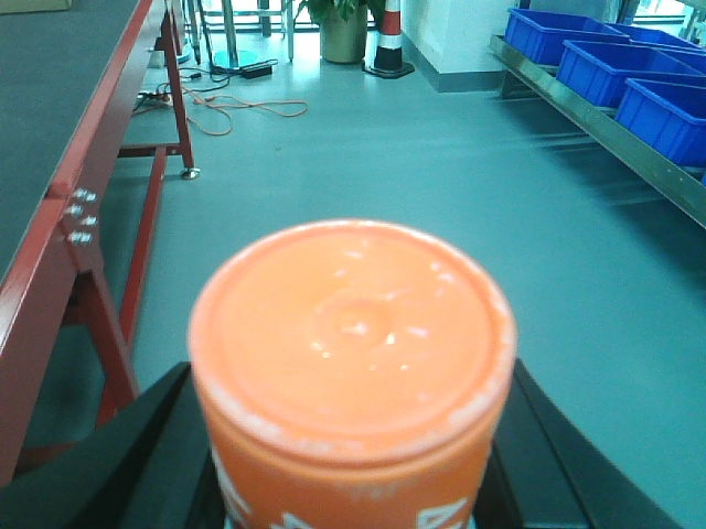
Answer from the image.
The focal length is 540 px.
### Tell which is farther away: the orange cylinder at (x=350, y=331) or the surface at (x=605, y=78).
The surface at (x=605, y=78)

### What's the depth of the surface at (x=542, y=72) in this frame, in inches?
Approx. 88.7 inches

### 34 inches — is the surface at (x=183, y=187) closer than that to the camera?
No

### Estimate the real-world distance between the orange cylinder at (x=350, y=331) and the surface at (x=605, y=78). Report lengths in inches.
Approx. 85.7 inches

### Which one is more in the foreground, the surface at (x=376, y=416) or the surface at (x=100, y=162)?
The surface at (x=376, y=416)

